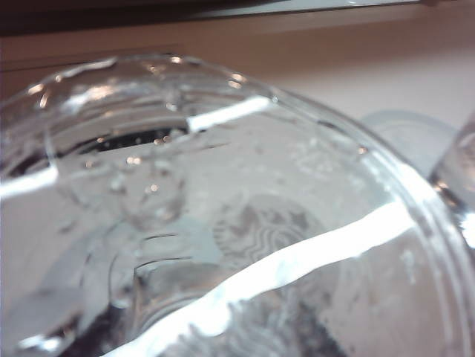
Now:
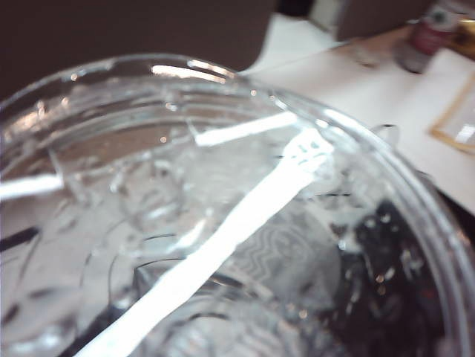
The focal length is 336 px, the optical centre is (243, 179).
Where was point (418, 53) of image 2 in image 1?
out of view
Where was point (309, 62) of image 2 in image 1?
out of view
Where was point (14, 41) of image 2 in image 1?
out of view
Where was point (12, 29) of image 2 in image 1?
out of view
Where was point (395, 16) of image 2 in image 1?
out of view
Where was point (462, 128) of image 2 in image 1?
out of view
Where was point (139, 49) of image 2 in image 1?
out of view
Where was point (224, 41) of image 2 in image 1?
out of view
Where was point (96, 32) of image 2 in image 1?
out of view
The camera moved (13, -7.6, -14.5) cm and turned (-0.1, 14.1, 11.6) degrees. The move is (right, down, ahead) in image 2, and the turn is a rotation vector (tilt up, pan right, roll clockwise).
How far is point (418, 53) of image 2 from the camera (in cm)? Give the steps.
Same point in image 1: out of view, so can't triangulate
Depth by eye ≈ 70.9 cm
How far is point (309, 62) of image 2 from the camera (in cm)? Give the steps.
Same point in image 1: out of view, so can't triangulate
Depth by eye ≈ 70.2 cm
